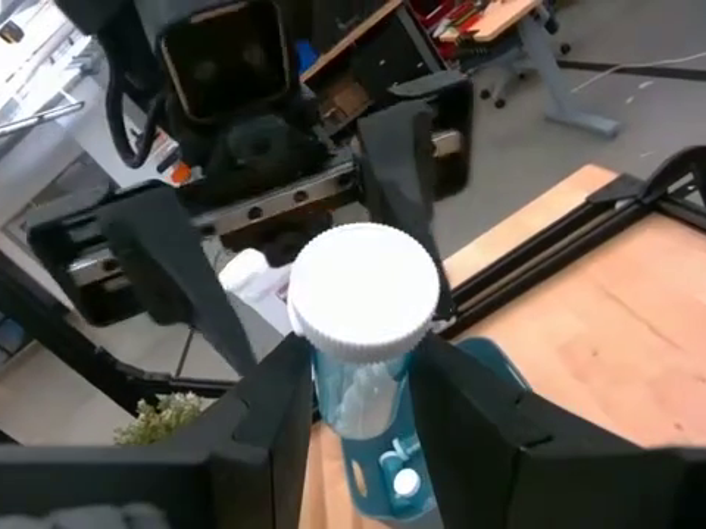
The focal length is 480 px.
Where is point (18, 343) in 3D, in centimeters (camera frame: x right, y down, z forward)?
(-344.0, 81.1, 455.3)

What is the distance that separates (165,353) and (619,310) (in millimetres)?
3603

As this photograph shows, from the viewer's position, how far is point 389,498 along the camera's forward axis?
51.1cm

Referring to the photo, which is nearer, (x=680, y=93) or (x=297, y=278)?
(x=297, y=278)

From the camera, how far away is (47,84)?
407.6 cm

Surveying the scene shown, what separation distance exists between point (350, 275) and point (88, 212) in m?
0.125

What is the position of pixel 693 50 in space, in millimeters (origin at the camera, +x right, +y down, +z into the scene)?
(1655, -1047, 2468)

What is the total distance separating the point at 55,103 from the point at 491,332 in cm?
516.2

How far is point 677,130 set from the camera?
2.099 m

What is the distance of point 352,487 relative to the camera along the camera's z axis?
48.0cm

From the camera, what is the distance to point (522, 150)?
2.793 m

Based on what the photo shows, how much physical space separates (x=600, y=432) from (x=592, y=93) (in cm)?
318.3

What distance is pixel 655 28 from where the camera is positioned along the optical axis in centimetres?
287.0

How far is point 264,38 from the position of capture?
0.571 ft

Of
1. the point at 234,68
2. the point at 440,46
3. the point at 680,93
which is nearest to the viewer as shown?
the point at 234,68

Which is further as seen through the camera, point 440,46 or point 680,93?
point 440,46

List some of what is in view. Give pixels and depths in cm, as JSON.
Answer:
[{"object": "white cap", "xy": [364, 288], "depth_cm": 8.1}]

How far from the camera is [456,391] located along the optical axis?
7.7cm
